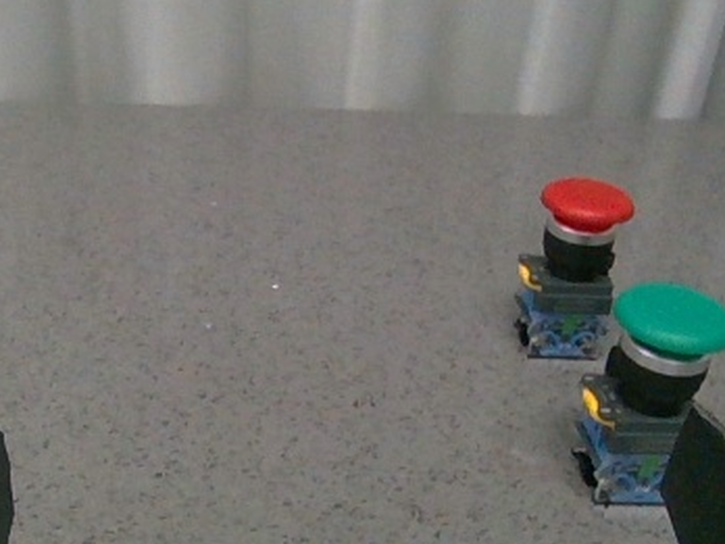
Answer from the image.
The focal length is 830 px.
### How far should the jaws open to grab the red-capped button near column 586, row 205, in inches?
1.4 inches

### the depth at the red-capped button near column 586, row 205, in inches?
13.8 inches

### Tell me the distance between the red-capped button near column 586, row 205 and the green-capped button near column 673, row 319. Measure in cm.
9.1 centimetres

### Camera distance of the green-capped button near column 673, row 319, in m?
0.271 metres

